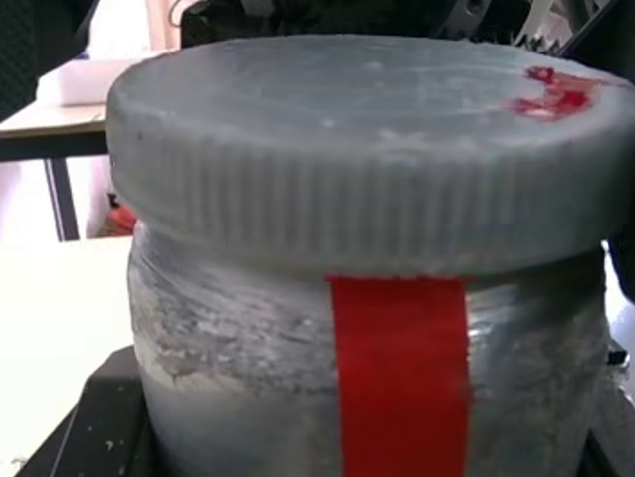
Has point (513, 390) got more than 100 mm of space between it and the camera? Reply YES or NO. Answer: NO
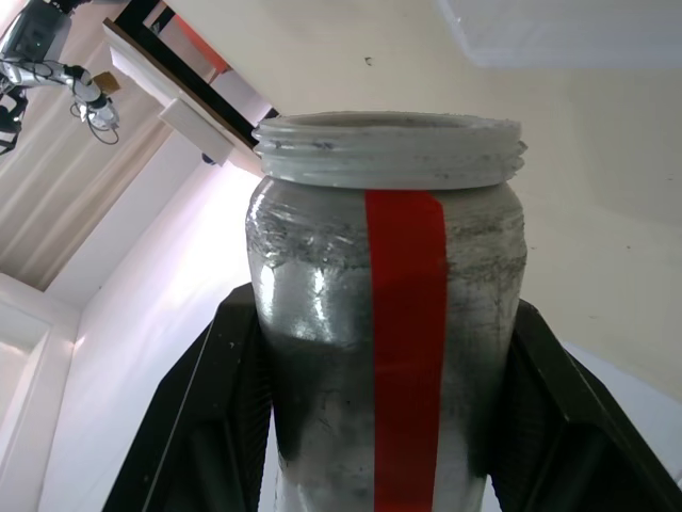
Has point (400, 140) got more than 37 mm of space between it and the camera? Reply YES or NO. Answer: YES
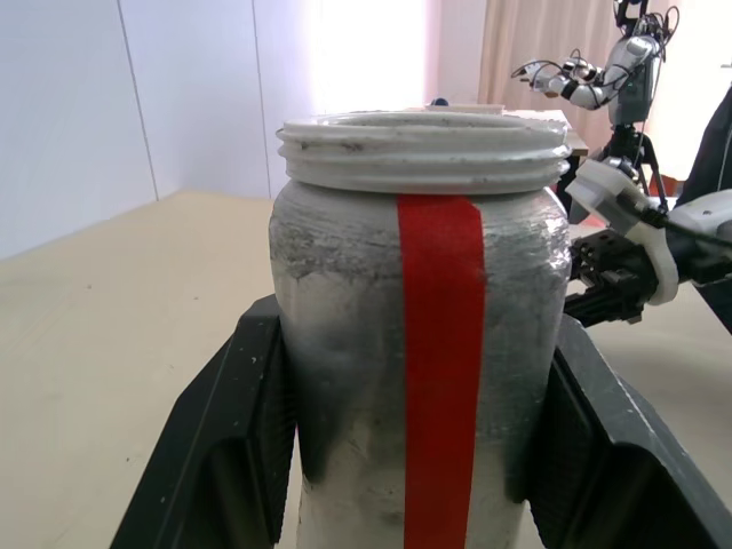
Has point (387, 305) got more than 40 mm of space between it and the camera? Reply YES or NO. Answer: YES
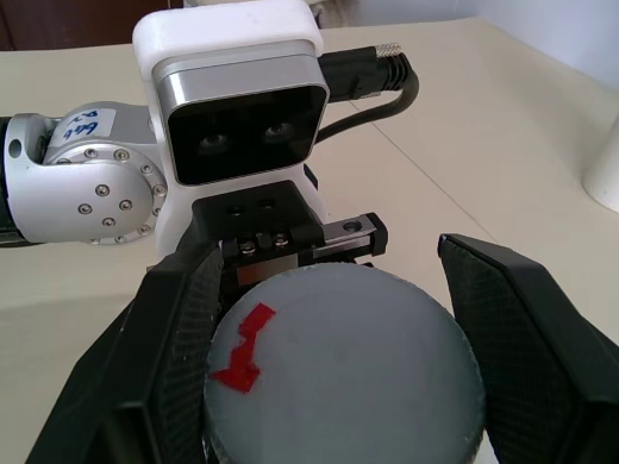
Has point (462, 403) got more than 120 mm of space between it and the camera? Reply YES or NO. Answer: NO
